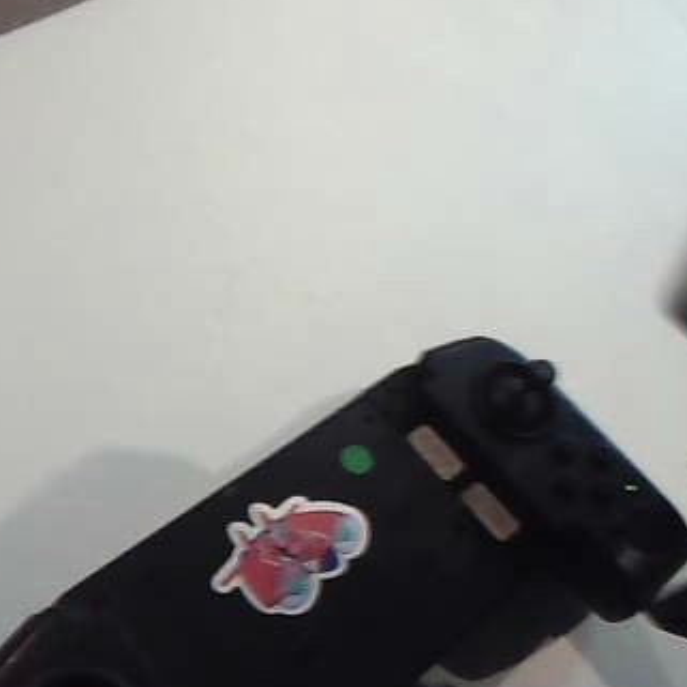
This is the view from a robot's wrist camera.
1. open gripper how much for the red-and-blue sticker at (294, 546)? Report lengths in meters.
approx. 0.037 m
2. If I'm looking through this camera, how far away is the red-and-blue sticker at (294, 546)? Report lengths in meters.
approx. 0.292 m
